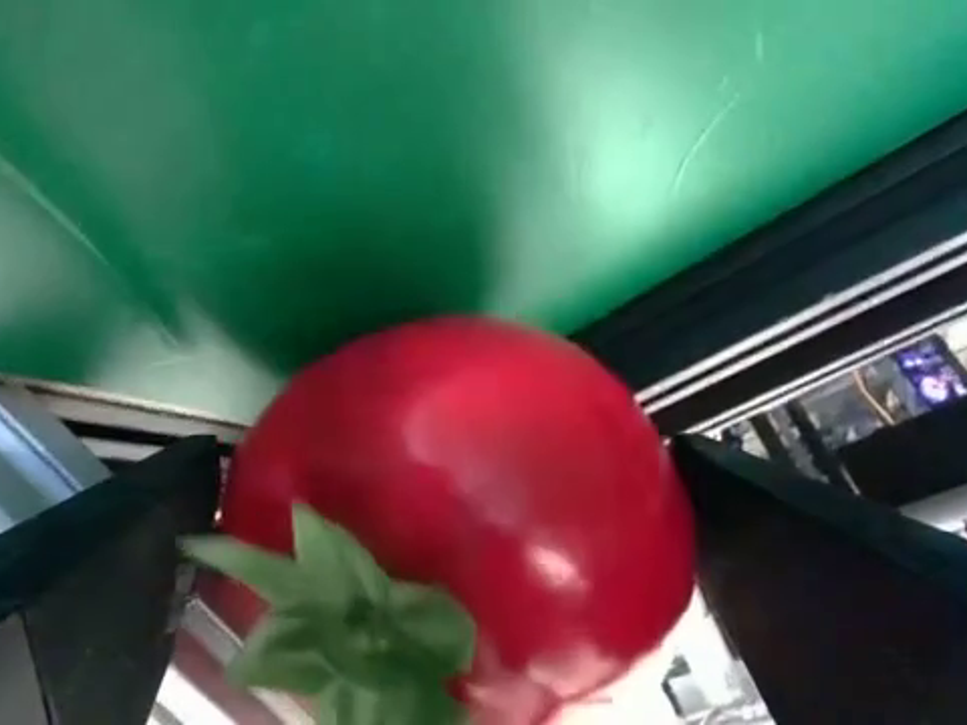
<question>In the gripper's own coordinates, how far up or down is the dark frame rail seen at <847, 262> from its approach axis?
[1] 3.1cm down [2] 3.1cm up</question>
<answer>2</answer>
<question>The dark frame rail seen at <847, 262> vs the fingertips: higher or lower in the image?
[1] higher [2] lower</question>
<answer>1</answer>
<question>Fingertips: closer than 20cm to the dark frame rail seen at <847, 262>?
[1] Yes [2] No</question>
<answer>1</answer>
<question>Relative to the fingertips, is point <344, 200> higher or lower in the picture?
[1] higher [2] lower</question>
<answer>1</answer>
